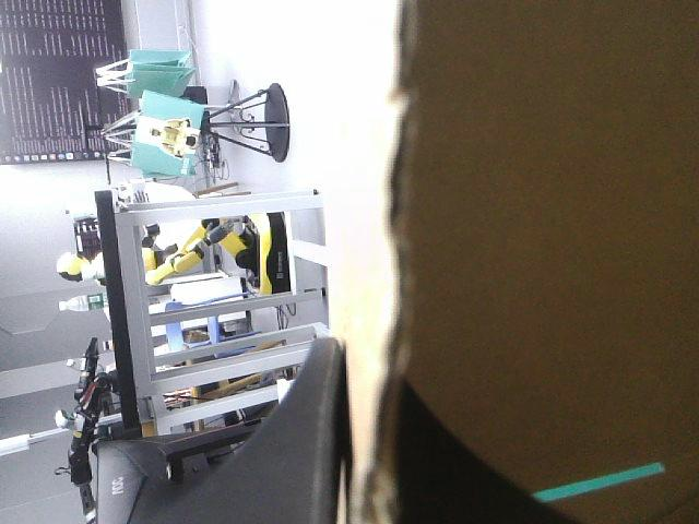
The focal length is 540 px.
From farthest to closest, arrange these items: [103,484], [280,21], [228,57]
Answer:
[228,57], [280,21], [103,484]

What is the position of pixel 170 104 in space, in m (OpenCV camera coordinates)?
(-0.936, -0.706, 2.915)

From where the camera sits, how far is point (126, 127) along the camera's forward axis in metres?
3.110

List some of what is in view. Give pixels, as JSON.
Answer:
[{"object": "box", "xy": [524, 218]}]

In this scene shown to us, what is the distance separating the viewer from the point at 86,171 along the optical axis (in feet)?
14.543

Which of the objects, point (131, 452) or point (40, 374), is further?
point (40, 374)

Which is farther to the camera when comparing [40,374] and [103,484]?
[40,374]

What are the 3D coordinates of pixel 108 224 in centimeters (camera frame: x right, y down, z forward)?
(-71.9, -3.4, 165.2)

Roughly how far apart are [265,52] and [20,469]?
3.003 m

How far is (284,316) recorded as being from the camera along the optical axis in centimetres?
382.7

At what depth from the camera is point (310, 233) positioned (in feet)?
10.449

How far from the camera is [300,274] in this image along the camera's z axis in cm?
346.8

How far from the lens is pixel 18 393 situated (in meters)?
4.316

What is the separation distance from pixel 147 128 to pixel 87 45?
82.95 inches

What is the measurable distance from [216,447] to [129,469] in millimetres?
238

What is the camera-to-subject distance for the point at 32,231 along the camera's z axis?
4.308 meters

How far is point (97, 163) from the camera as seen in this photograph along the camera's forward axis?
4.470 metres

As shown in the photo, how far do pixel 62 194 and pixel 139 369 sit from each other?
10.242ft
